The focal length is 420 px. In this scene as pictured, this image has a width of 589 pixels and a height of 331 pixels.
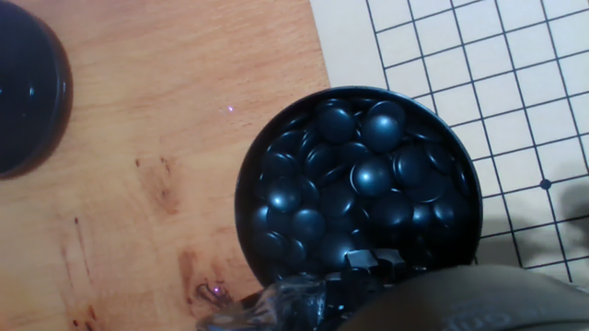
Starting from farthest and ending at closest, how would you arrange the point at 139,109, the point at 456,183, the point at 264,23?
the point at 139,109 > the point at 264,23 > the point at 456,183

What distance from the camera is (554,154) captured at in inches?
9.40

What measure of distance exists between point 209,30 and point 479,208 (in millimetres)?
204

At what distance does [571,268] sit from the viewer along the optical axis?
9.34 inches

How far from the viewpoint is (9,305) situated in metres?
0.322

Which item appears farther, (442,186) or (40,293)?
(40,293)

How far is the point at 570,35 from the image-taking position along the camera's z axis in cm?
23.7

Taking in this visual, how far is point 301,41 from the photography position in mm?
271

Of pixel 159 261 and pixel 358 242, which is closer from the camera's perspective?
pixel 358 242

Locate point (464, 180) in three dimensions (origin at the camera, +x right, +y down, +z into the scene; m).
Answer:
(0.082, 0.006, 0.209)

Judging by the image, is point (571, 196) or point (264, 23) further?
point (264, 23)

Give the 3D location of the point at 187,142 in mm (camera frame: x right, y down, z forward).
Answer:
(-79, -18, 289)

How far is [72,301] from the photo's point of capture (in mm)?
310

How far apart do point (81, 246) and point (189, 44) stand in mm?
167

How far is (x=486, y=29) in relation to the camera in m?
0.246

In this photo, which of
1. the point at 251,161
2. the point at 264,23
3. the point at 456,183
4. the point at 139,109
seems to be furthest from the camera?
the point at 139,109

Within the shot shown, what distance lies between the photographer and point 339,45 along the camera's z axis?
0.265 m

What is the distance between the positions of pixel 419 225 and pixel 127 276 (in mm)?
208

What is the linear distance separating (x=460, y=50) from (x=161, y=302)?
0.258m

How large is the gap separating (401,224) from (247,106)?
12.9 centimetres

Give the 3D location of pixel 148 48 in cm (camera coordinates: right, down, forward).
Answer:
(-10.7, -8.5, 29.5)

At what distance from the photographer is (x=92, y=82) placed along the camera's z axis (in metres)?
0.305
